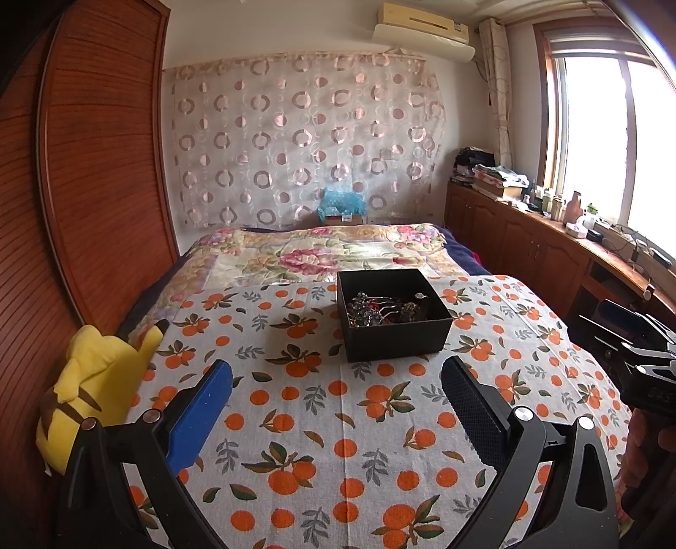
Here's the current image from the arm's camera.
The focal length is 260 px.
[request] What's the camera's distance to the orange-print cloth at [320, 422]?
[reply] 0.24 m.
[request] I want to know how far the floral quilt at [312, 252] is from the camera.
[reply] 1.27 m.
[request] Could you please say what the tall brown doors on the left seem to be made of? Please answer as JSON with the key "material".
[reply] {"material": "wood"}
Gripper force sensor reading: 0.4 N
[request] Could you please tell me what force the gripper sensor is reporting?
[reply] 0.4 N
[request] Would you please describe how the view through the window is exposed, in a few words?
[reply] Overexposed, almost pure white
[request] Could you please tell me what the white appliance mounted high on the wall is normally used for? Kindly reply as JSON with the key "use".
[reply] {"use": "cooling or heating the air in a room"}
